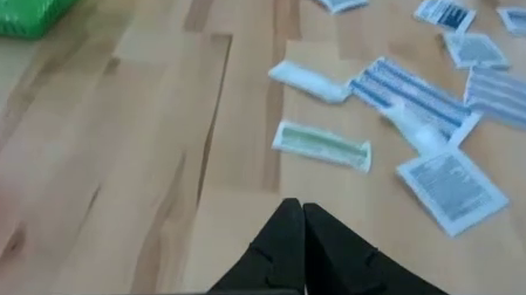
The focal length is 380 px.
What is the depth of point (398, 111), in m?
0.264
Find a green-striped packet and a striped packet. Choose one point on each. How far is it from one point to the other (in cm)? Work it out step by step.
Green-striped packet: at (311, 142), depth ≈ 24.0 cm
Striped packet: at (511, 100), depth ≈ 28.3 cm
Gap in the image plane ≈ 15.9 cm
Depth gap = 28.3 − 24.0 = 4.3 cm
Distance = √(gap in the image plane² + depth gap²) = √(15.9² + 4.3²) = 16.5 cm
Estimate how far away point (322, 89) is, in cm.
27.4
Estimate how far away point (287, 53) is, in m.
0.302
